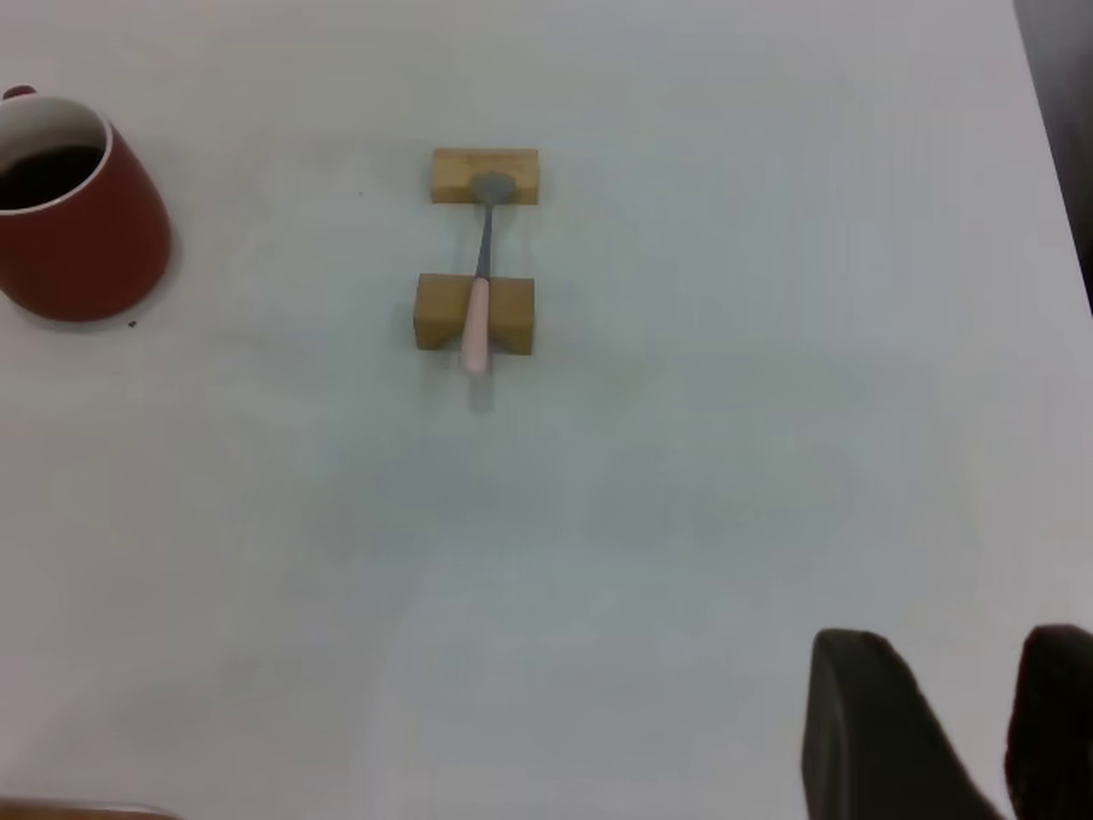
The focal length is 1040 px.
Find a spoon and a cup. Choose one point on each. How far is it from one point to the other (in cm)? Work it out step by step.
Spoon: pixel (479, 294), depth ≈ 53.3 cm
Cup: pixel (77, 240), depth ≈ 51.2 cm
Difference in the image plane ≈ 19.6 cm
Depth difference = 53.3 − 51.2 = 2.1 cm
Distance = √(difference in the image plane² + depth difference²) = √(19.6² + 2.1²) = 19.7 cm
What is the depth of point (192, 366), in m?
0.550
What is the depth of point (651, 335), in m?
0.569
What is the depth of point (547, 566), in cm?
49.7
